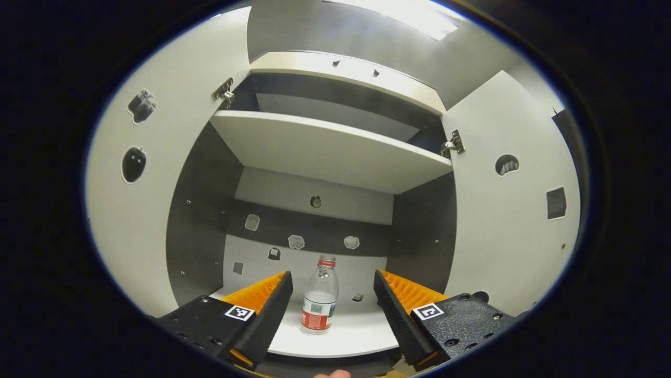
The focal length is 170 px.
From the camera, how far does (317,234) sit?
46.4 centimetres

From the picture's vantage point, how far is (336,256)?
45.8cm

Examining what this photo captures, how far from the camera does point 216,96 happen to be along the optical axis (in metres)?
0.18

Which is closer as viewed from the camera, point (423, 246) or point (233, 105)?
point (233, 105)

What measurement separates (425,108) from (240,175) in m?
0.56

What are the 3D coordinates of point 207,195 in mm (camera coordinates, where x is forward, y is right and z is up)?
(281, -270, -8)

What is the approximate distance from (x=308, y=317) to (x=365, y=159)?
0.38 m

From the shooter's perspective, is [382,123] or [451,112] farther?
[382,123]

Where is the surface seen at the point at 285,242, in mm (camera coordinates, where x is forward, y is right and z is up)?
(441, -138, -164)

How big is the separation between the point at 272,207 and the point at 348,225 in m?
0.23

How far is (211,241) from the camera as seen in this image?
0.31 metres

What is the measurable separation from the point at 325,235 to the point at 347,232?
0.222 feet

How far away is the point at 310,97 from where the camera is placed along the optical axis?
14.26 inches

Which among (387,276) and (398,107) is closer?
(387,276)

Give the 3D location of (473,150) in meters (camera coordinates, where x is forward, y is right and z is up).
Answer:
(0.224, 0.260, 0.087)

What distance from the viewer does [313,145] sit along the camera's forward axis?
314 mm

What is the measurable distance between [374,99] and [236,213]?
510mm

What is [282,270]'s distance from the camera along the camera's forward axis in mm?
421

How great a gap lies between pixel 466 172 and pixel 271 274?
22.03 inches

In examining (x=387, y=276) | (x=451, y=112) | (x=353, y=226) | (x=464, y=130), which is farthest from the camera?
(x=353, y=226)

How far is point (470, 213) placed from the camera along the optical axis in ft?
0.72

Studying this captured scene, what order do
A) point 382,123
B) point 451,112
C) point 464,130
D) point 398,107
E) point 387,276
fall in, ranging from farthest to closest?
point 382,123 → point 398,107 → point 451,112 → point 464,130 → point 387,276

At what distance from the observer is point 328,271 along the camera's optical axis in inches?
10.62
